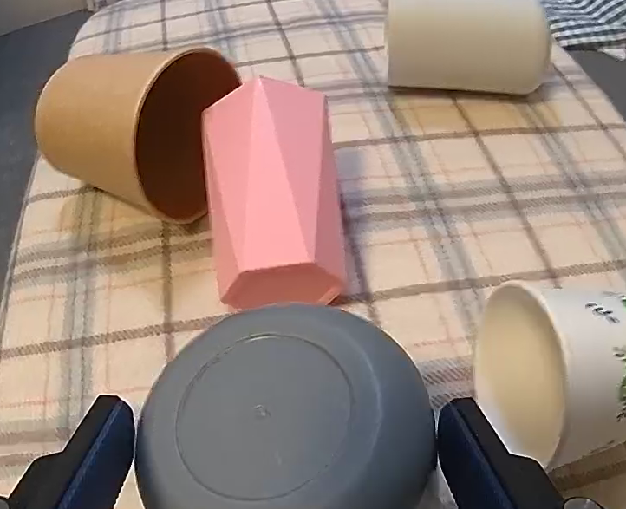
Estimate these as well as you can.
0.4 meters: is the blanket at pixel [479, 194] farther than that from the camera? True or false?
false

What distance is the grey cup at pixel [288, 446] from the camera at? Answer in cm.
10

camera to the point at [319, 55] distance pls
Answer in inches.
14

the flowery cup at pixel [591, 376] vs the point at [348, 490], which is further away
flowery cup at pixel [591, 376]

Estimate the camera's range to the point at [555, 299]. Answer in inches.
6

